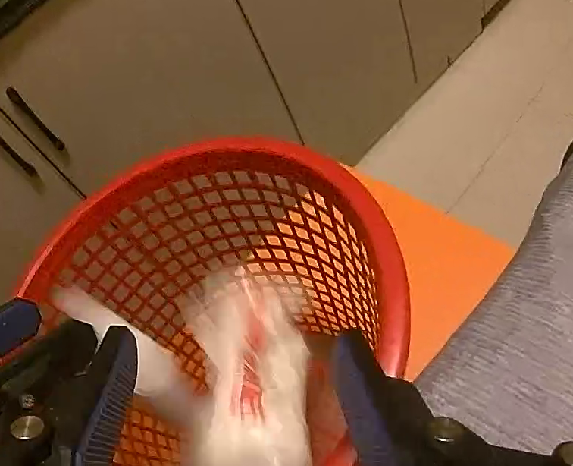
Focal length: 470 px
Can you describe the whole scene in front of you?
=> I'm looking down into a round red mesh basket, with a blurry white and red item in front of me. A flat orange surface is next to the basket, and grey fabric is on the right. Behind are greyish-brown cabinets with dark handles and a pale floor.
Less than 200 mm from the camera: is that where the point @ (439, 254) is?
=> nope
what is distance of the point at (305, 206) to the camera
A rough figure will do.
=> Its depth is about 243 mm.
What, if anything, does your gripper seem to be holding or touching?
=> Unclear; a blurry white and red item is between the fingers
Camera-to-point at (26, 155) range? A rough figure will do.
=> 579 mm or so.
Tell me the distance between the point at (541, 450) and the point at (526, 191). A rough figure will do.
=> That's roughly 994 mm.
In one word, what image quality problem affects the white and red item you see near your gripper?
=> Blur
